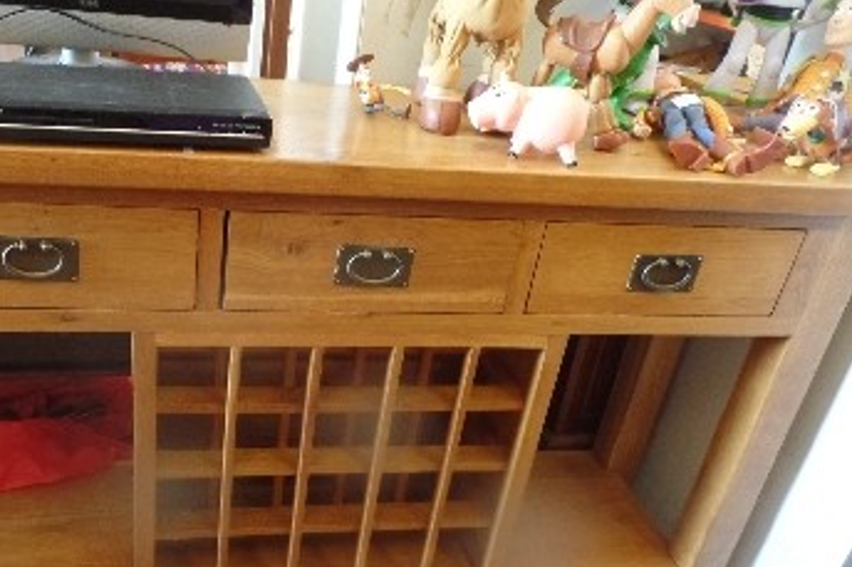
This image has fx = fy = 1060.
End to end, the pink pig toy located at (533, 117) spans about 0.5 feet.
Seen from the camera, the pink pig toy located at (533, 117) lies at a depth of 4.5 feet.
